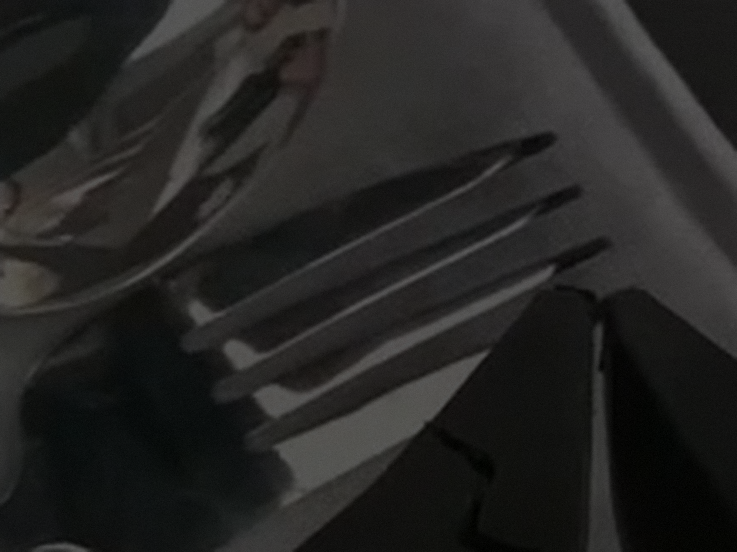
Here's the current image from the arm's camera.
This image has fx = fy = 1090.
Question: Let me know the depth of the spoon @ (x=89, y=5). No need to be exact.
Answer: It's 11 centimeters away.

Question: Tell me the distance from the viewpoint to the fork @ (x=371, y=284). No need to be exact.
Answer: It's 12 centimeters away.

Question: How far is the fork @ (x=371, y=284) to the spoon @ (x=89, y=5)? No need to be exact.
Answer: Roughly 4 centimeters in a straight line.

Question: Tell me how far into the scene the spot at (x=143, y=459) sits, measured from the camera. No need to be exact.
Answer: It's about 12 centimeters away.

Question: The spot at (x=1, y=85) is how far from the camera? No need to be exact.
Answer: Approximately 11 centimeters.

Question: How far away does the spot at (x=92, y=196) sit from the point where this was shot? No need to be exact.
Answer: 11 centimeters.

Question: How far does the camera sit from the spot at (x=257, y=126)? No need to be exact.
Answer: 12 centimeters from the camera.

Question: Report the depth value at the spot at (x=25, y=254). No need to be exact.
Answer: Its depth is about 11 centimeters.

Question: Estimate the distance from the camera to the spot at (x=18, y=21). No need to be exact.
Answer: Around 11 centimeters.

